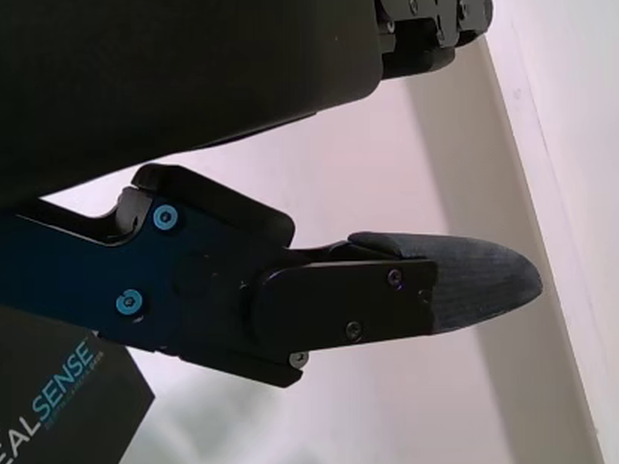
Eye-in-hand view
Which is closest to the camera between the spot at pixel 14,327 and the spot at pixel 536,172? the spot at pixel 14,327
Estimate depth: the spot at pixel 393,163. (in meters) roughly 0.489 meters
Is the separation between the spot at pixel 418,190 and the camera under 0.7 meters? yes
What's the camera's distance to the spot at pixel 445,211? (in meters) roughly 0.493 meters
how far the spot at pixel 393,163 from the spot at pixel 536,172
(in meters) roughly 0.114 meters
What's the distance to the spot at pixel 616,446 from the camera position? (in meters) roughly 0.437 meters
